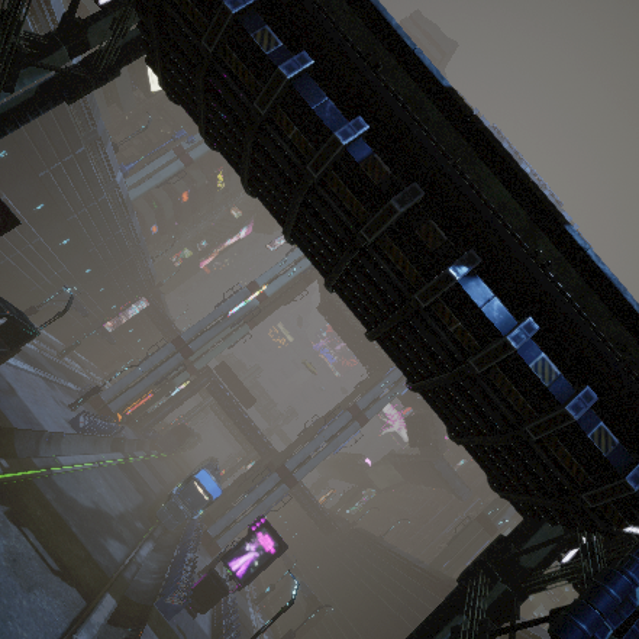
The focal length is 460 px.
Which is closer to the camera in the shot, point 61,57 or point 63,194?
point 61,57

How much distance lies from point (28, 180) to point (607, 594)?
35239 millimetres

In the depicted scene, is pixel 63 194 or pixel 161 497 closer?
pixel 63 194

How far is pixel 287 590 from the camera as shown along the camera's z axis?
50.2 metres

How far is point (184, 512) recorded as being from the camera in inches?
1288

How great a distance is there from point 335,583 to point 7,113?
47839 mm

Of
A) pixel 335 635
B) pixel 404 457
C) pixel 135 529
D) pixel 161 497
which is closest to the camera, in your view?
pixel 135 529

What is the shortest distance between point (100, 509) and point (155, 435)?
36.4 meters

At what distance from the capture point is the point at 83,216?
36.6 meters

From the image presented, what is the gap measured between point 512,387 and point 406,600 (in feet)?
110

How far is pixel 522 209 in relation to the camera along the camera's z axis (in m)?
7.52

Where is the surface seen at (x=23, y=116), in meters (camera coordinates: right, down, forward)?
(-5.94, -4.01, 9.30)

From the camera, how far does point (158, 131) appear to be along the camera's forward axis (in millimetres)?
60999

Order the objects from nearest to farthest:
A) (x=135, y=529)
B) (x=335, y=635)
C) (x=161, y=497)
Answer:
(x=135, y=529), (x=335, y=635), (x=161, y=497)

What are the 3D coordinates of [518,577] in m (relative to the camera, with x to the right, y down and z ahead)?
(3.84, 5.06, 8.90)

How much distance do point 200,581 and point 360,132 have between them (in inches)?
910

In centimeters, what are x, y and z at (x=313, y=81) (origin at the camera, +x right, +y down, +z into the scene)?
(-15, -365, 778)

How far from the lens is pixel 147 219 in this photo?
2543 inches

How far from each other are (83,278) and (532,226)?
45.7 m

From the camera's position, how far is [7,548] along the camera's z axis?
45.5 feet

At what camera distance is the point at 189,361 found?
52459mm

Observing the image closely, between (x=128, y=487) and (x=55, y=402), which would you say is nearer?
(x=55, y=402)

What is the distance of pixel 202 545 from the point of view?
3837cm
